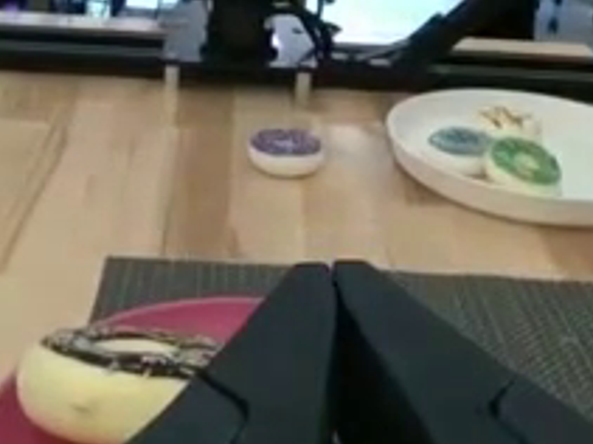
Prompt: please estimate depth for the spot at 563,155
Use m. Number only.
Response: 0.635

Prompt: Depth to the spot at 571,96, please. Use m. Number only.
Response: 0.791

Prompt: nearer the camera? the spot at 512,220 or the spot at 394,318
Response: spot at 394,318

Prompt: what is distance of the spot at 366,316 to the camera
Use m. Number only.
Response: 0.089

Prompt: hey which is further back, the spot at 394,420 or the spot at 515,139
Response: spot at 515,139

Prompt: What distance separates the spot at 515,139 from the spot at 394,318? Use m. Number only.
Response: 0.552

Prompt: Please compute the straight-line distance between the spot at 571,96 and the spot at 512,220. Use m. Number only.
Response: 0.280

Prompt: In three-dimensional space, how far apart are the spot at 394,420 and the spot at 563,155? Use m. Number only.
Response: 0.589

